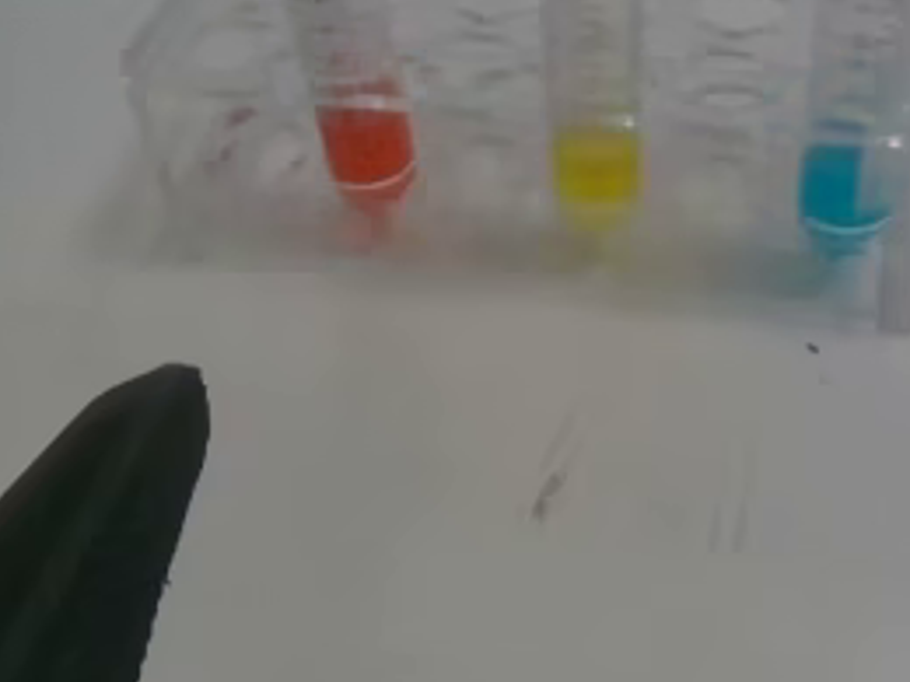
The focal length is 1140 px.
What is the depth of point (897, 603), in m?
0.29
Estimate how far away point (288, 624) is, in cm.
30.1
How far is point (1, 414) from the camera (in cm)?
35.8
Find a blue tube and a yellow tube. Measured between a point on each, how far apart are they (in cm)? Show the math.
Blue tube: pixel (862, 96), depth ~ 30.0 cm
Yellow tube: pixel (593, 82), depth ~ 31.9 cm
Difference in the image plane ~ 7.1 cm
Depth difference = 31.9 - 30.0 = 1.9 cm
Total distance = sqrt(difference in the image plane**2 + depth difference**2) = sqrt(7.1**2 + 1.9**2) = 7.3 cm
